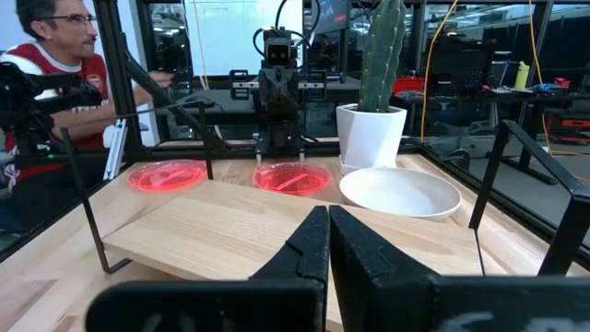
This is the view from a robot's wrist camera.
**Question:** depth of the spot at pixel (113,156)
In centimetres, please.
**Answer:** Its depth is about 67.3 centimetres.

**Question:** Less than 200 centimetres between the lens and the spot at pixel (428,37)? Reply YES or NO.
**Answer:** NO

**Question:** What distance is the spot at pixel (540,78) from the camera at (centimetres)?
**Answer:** The spot at pixel (540,78) sits about 288.4 centimetres away.

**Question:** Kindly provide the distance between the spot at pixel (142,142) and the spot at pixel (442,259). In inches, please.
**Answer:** Roughly 28.8 inches.

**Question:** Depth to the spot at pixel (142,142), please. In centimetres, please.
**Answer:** It's about 76.1 centimetres away.

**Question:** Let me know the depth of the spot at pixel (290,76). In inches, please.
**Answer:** Around 21.6 inches.

